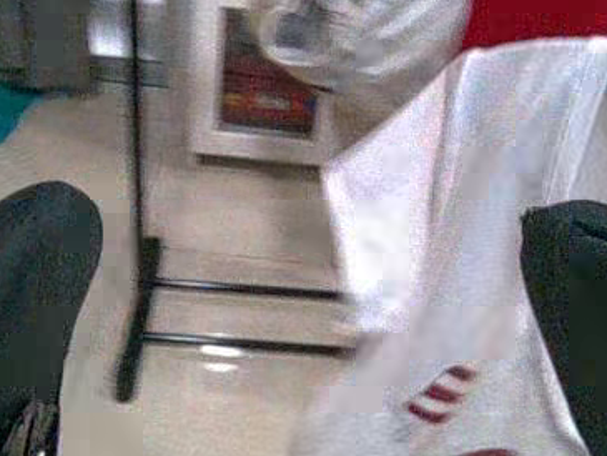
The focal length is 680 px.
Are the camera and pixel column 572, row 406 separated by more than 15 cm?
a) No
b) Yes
a

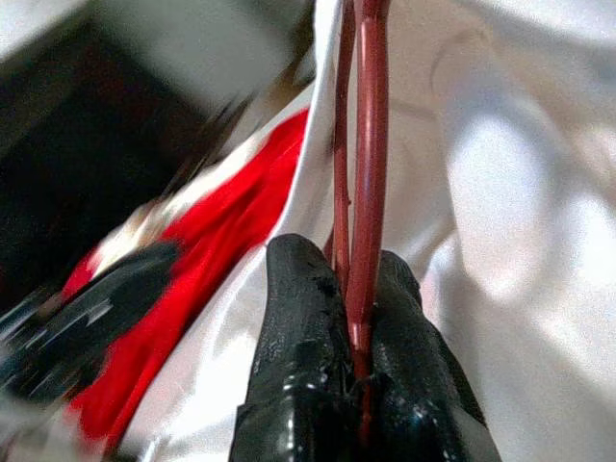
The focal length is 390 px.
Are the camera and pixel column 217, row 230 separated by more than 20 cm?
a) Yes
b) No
a

